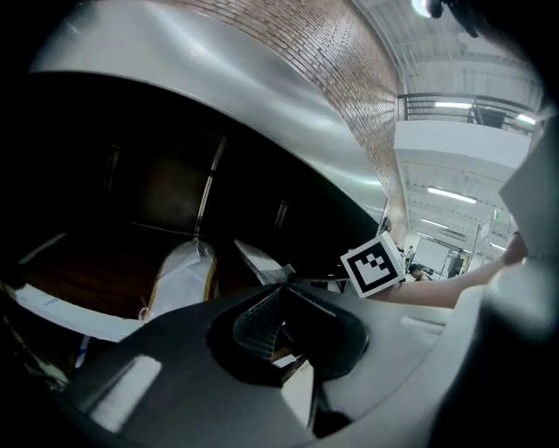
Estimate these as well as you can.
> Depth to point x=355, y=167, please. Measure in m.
0.174 m.
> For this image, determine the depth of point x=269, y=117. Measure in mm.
88 mm.
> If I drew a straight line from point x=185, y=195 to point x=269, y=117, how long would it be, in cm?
44.4 cm.
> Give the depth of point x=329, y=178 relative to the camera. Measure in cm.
14.9 cm.
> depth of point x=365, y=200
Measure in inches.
9.0 in.
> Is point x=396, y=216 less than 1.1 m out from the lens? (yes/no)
No.
